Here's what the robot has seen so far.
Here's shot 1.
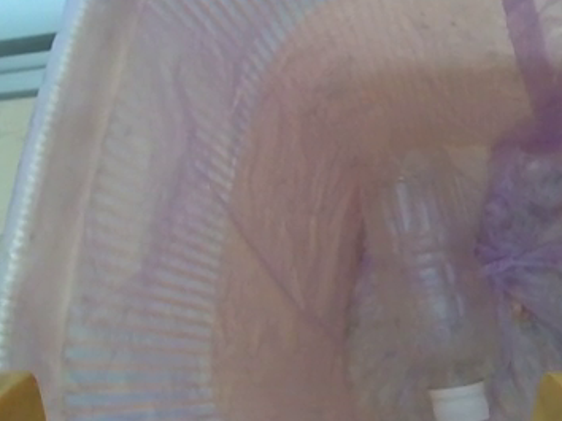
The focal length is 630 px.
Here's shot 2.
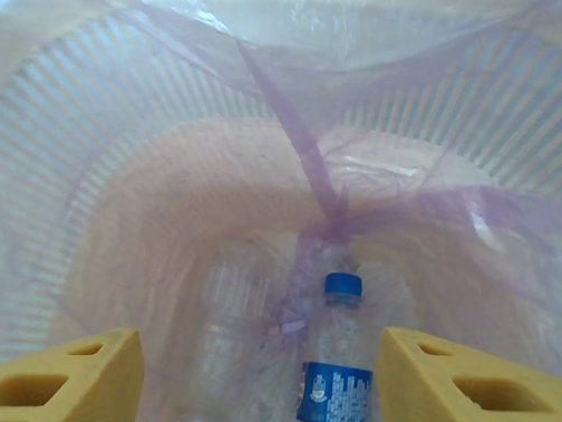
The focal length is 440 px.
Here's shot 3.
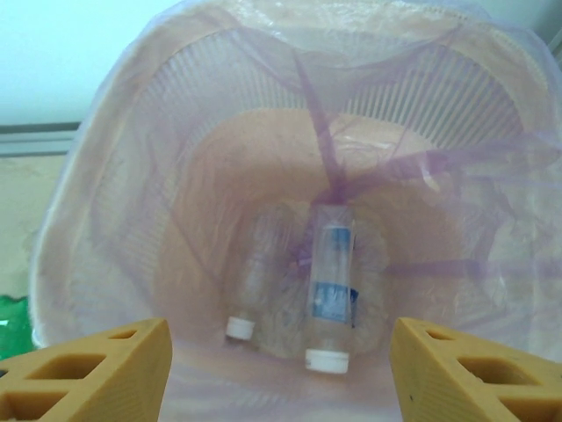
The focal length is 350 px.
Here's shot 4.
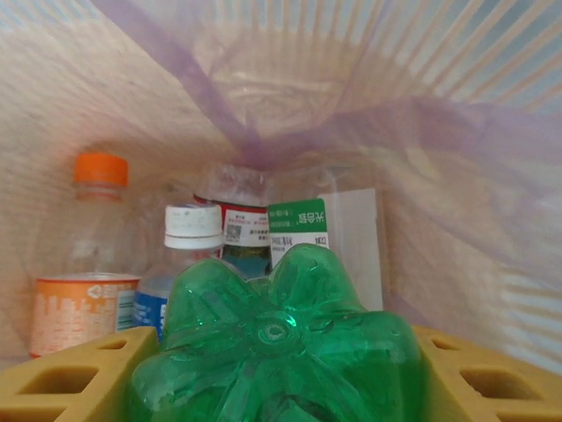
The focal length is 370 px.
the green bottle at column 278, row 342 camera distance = 7.2 cm
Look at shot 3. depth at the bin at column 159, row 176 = 24.8 cm
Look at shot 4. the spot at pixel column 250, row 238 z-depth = 23.9 cm
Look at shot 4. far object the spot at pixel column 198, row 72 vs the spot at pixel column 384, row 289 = the spot at pixel column 384, row 289
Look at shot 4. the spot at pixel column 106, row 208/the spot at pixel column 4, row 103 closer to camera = the spot at pixel column 4, row 103
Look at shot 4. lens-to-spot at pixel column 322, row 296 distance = 8.6 cm
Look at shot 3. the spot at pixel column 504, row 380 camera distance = 7.0 cm
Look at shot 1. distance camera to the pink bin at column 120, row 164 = 18.3 cm
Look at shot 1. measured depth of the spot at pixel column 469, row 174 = 42.9 cm
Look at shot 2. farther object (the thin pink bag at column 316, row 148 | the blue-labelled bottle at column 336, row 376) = the blue-labelled bottle
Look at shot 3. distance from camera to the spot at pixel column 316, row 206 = 47.6 cm
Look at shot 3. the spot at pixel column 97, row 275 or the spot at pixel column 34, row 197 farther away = the spot at pixel column 34, row 197
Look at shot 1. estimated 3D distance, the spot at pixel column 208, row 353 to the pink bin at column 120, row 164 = 8.2 cm
